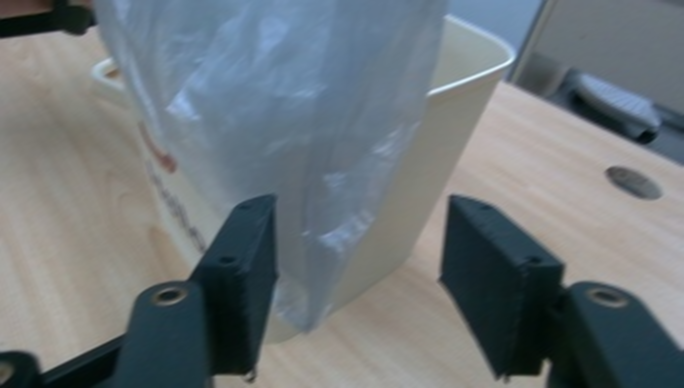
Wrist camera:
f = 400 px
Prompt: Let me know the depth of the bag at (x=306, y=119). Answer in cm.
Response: 11.4 cm

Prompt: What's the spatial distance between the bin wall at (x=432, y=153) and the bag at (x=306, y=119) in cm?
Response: 10.0 cm

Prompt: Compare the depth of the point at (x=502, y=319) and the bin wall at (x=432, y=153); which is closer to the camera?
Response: the point at (x=502, y=319)

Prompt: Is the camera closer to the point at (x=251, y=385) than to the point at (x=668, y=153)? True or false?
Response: true

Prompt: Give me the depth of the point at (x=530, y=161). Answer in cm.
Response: 39.3 cm

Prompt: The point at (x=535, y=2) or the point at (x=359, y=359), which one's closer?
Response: the point at (x=359, y=359)

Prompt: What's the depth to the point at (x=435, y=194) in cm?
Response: 23.6 cm

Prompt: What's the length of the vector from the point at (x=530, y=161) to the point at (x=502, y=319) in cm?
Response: 35.5 cm

